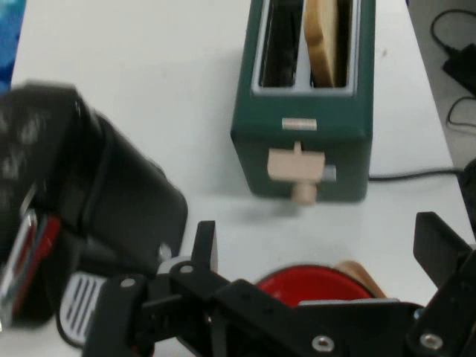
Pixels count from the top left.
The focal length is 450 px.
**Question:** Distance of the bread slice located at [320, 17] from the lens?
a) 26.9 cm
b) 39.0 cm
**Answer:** b

